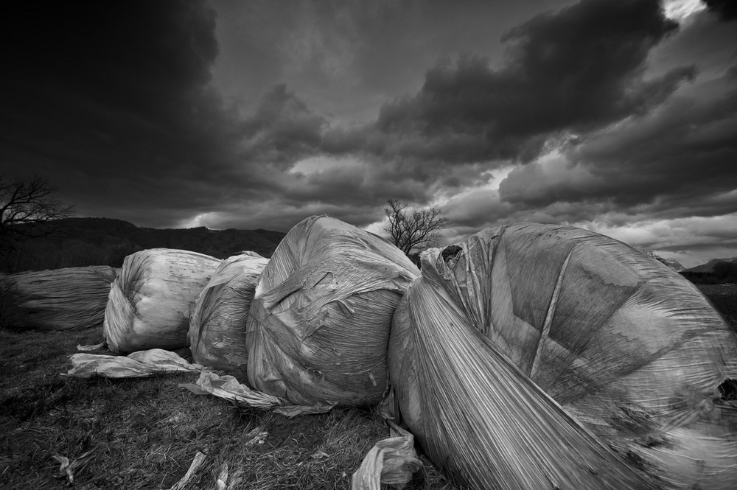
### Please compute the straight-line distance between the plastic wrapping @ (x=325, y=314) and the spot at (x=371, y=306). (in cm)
28.9 centimetres.

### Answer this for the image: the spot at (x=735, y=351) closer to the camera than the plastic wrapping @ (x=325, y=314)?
Yep.

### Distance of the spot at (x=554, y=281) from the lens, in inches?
68.2 inches.

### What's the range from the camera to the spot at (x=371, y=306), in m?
2.415 metres.

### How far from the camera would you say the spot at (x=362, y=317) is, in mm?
2411 millimetres.

